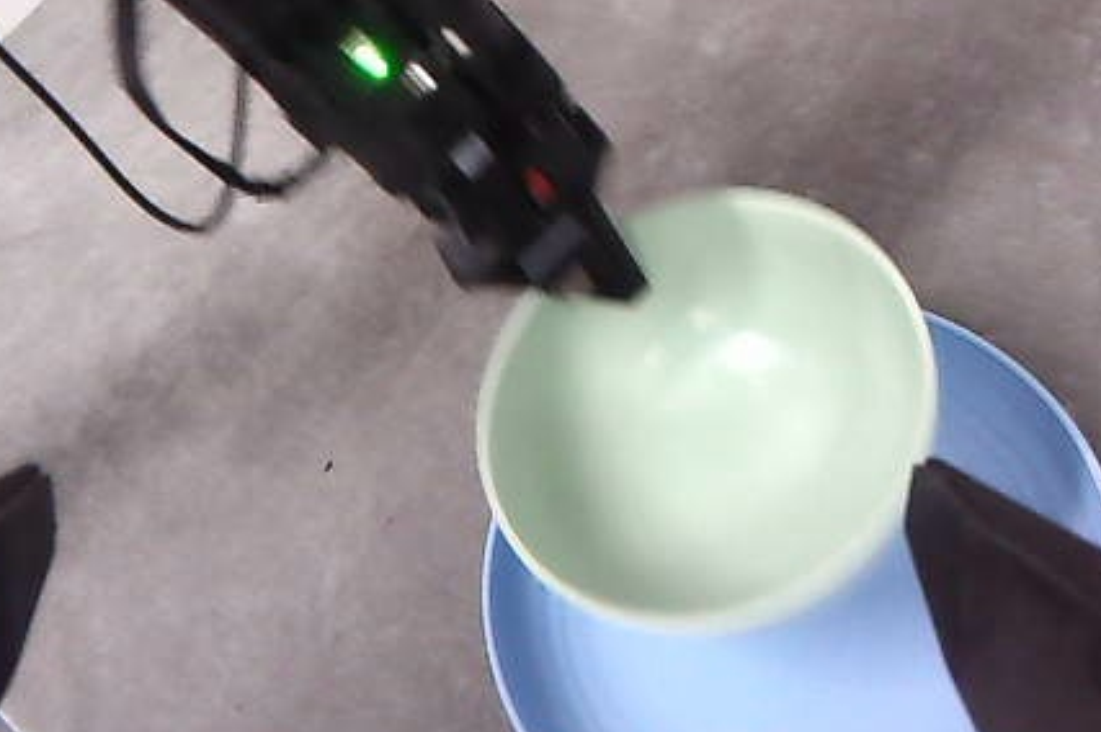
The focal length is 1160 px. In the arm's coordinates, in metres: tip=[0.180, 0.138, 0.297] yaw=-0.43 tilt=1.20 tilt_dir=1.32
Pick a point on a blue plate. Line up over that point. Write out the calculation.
Blue plate: at (816, 728)
Spot straight below the gripper: below the picture
Offset right in the picture: about -0.007 m
Offset up in the picture: about 0.077 m
Picture right, in the arm's axes = (cos(yaw), sin(yaw)) = (cos(-0.43), sin(-0.43)) = (0.909, -0.417)
Picture up, in the arm's axes = (-sin(yaw), cos(yaw)) = (0.417, 0.909)
Move = offset right * picture right + offset up * picture up = -0.007 * (0.909, -0.417) + 0.077 * (0.417, 0.909) = (0.026, 0.073) m
Target = tip + move = (0.180, 0.138) + (0.026, 0.073) = (0.206, 0.211) m
Length of the move = sqrt(0.026^2 + 0.073^2) = 0.077 m
Lined up to begin with (within 0.02 m)? 0.077 >= 0.02, so no
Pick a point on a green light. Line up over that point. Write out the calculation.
Green light: at (364, 55)
Spot straight below the gripper: below the picture
Offset right in the picture: about -0.054 m
Offset up in the picture: about 0.166 m
Picture right, in the arm's axes = (cos(yaw), sin(yaw)) = (cos(-0.43), sin(-0.43)) = (0.909, -0.417)
Picture up, in the arm's axes = (-sin(yaw), cos(yaw)) = (0.417, 0.909)
Move = offset right * picture right + offset up * picture up = -0.054 * (0.909, -0.417) + 0.166 * (0.417, 0.909) = (0.020, 0.173) m
Target = tip + move = (0.180, 0.138) + (0.020, 0.173) = (0.200, 0.311) m
Length of the move = sqrt(0.020^2 + 0.173^2) = 0.174 m
Lined up to begin with (within 0.02 m)? 0.174 >= 0.02, so no
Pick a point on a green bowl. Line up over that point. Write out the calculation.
Green bowl: at (697, 449)
Spot straight below the gripper: below the picture
Offset right in the picture: about -0.017 m
Offset up in the picture: about 0.138 m
Picture right, in the arm's axes = (cos(yaw), sin(yaw)) = (cos(-0.43), sin(-0.43)) = (0.909, -0.417)
Picture up, in the arm's axes = (-sin(yaw), cos(yaw)) = (0.417, 0.909)
Move = offset right * picture right + offset up * picture up = -0.017 * (0.909, -0.417) + 0.138 * (0.417, 0.909) = (0.042, 0.133) m
Target = tip + move = (0.180, 0.138) + (0.042, 0.133) = (0.222, 0.271) m
Length of the move = sqrt(0.042^2 + 0.133^2) = 0.139 m
Lined up to begin with (within 0.02 m)? 0.139 >= 0.02, so no
